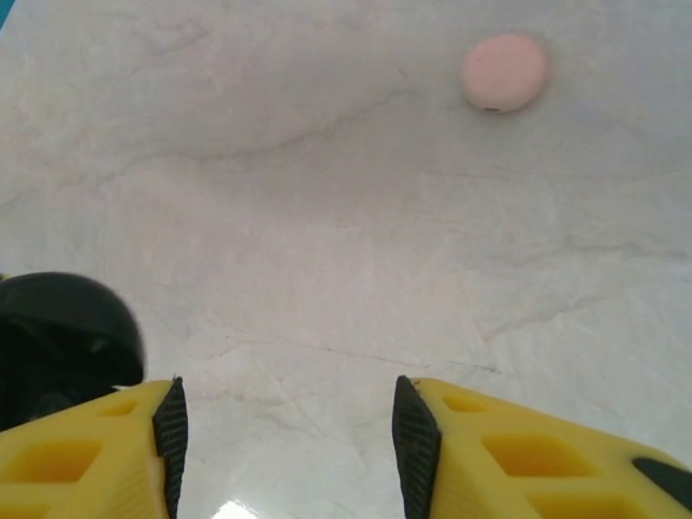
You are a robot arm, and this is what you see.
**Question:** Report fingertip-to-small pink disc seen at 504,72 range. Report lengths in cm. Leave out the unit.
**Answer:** 28.2

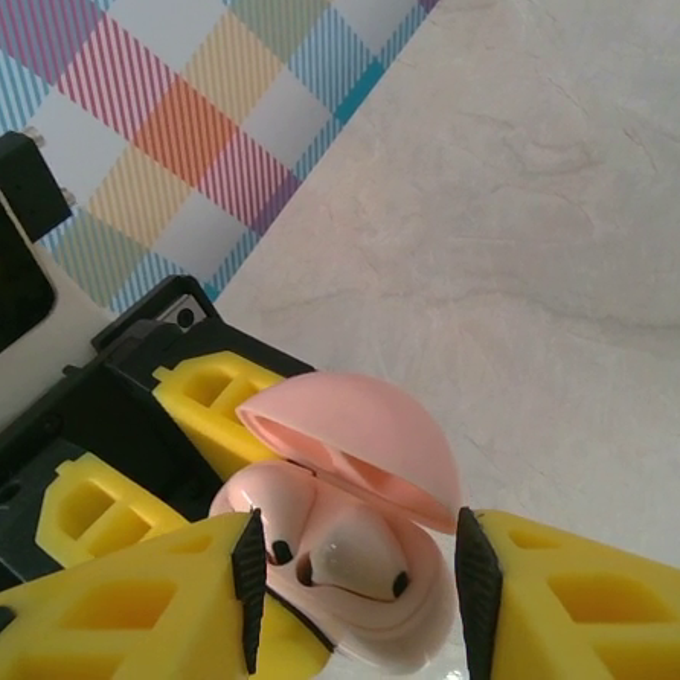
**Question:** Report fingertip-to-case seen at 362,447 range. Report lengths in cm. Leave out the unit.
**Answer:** 1.4

